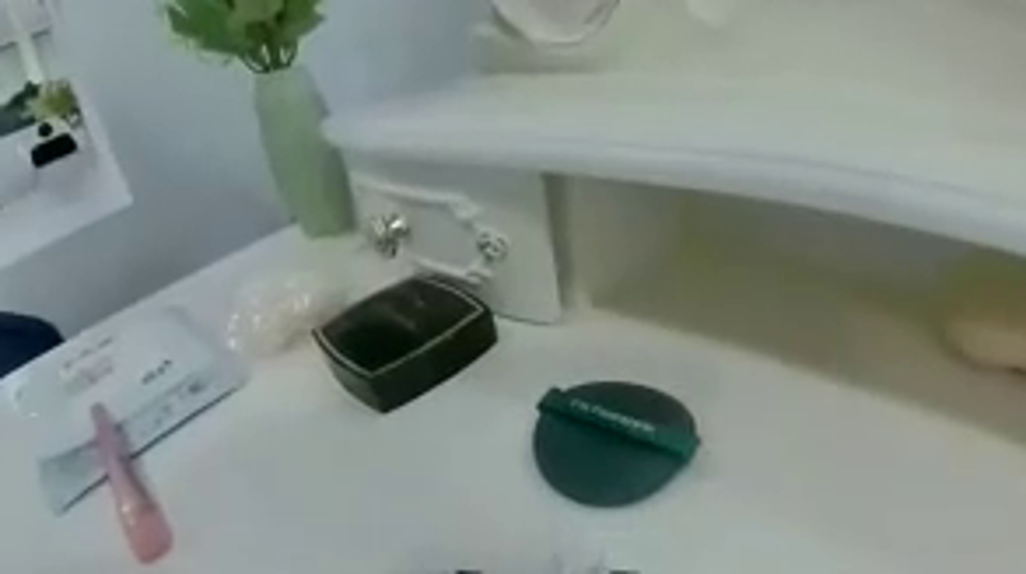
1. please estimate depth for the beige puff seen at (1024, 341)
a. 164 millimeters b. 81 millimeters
a
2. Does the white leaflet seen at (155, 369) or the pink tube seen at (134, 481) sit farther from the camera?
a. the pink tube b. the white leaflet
b
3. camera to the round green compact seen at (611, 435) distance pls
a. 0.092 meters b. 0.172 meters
b
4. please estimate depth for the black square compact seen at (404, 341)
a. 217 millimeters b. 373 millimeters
a
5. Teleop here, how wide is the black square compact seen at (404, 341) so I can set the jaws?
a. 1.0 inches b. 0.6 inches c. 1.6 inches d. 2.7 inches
d
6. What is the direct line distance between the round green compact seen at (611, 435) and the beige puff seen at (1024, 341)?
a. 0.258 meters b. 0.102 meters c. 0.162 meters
c
